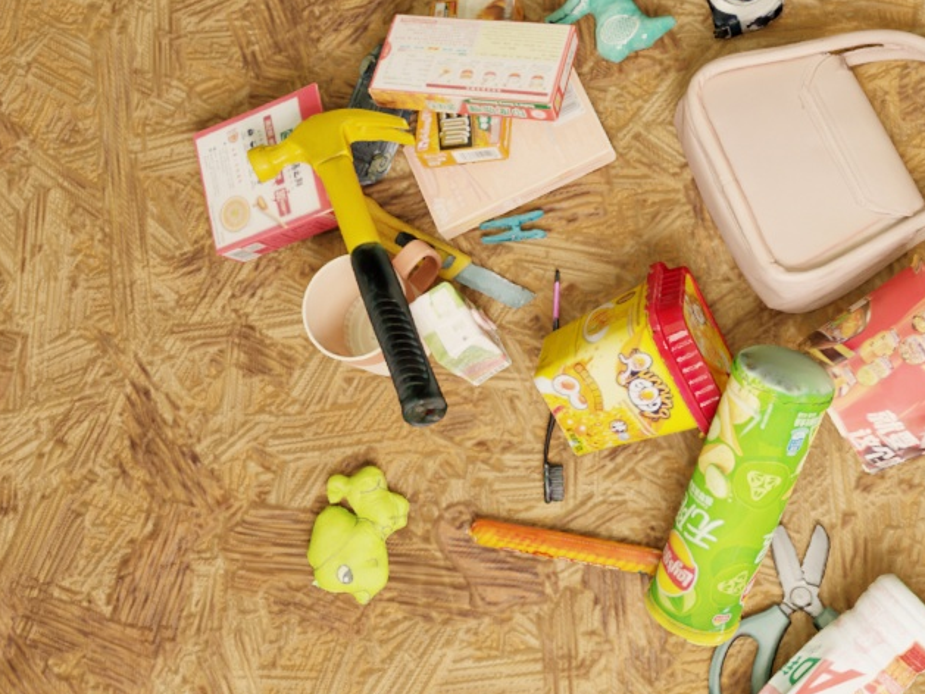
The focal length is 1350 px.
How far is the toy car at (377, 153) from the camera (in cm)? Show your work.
Opposite edges: (375, 47), (387, 173)
Actual size: about 10.7 cm
Size in pixels = sqrt((387 - 375)^2 + (173 - 47)^2) = 127 px
Depth = focal length * actual size / size in pixels = 1350 * 10.7 / 127 = 113.7 cm
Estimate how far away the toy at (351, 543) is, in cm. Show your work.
Opposite edges: (377, 466), (333, 592)
Actual size: about 10.7 cm
Size in pixels = sqrt((377 - 333)^2 + (592 - 466)^2) = 133 px
Depth = focal length * actual size / size in pixels = 1350 * 10.7 / 133 = 108.6 cm
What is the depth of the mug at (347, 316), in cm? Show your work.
Opposite edges: (418, 240), (352, 367)
Actual size: about 11.4 cm
Size in pixels = sqrt((418 - 352)^2 + (367 - 240)^2) = 143 px
Depth = focal length * actual size / size in pixels = 1350 * 11.4 / 143 = 107.6 cm
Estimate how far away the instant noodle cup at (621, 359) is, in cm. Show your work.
Opposite edges: (552, 414), (718, 325)
Actual size: about 14.1 cm
Size in pixels = sqrt((718 - 552)^2 + (414 - 325)^2) = 188 px
Depth = focal length * actual size / size in pixels = 1350 * 14.1 / 188 = 101.2 cm
